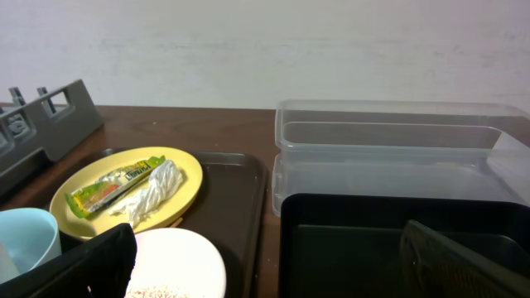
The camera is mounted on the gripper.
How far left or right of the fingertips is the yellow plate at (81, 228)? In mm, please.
210 mm to the left, approximately.
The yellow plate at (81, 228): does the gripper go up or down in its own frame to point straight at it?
To aim directly at the yellow plate at (81, 228), the end effector must shift, in its own frame, down.
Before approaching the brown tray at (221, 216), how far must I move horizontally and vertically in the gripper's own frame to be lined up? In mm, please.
The alignment correction needed for the brown tray at (221, 216) in the tool frame is 52 mm to the left and 144 mm down.
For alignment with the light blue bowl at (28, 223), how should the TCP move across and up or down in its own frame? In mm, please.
You'd move 243 mm to the left and 115 mm down.
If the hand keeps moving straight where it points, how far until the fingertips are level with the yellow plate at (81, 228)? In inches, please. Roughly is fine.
7 in ahead.
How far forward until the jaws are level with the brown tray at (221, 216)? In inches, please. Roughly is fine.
Close to 8 in.
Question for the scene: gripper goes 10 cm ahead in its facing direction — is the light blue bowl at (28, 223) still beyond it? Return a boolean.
true
